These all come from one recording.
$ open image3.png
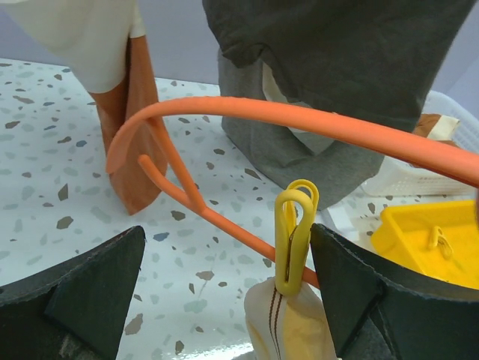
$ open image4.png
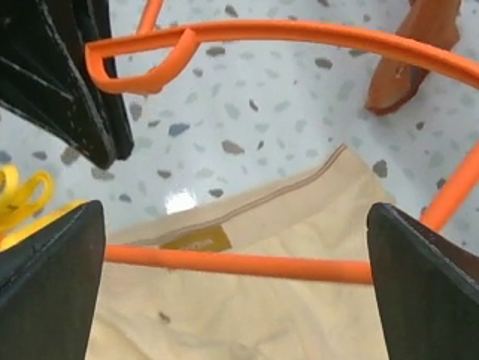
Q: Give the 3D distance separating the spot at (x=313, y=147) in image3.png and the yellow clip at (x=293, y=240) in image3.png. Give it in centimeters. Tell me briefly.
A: Around 30.1 cm.
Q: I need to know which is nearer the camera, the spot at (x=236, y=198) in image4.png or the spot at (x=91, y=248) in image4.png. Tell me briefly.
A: The spot at (x=91, y=248) in image4.png.
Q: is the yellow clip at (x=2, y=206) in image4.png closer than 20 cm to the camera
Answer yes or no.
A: no
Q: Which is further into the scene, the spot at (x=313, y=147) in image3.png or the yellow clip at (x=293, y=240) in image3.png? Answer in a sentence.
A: The spot at (x=313, y=147) in image3.png lies farther out.
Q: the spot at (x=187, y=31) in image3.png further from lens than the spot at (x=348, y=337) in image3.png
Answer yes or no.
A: yes
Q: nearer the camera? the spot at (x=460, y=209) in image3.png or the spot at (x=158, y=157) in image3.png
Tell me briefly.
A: Closer: the spot at (x=158, y=157) in image3.png
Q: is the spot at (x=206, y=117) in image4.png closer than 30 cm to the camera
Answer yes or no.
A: no
